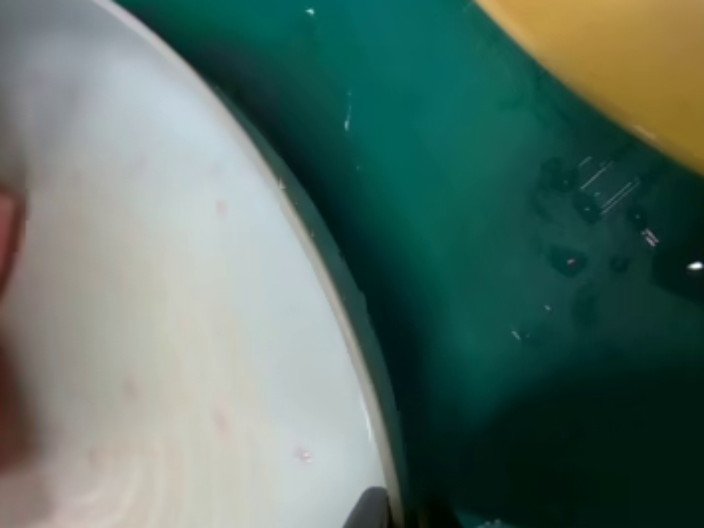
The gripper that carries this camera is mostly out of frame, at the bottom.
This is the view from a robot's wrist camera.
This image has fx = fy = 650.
Prompt: Does the end effector have to travel left to line up with the white plate near x=153, y=527?
Response: Yes.

Prompt: In gripper-forward terms, how far away is the white plate near x=153, y=527 from the tips? Answer in a sentence.
Response: The remaining forward travel before the fingers are even with the white plate near x=153, y=527 is 1.0 inches.

